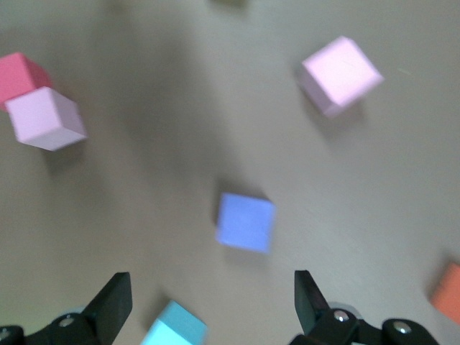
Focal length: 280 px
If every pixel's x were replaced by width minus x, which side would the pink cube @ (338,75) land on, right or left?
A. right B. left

B

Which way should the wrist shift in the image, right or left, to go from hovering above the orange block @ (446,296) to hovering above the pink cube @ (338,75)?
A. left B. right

A

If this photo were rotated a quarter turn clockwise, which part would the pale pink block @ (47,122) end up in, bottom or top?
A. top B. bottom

A

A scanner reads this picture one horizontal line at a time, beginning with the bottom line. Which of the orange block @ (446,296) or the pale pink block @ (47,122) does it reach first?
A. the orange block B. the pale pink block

A

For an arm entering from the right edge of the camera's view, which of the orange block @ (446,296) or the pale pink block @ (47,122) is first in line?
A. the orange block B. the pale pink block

A

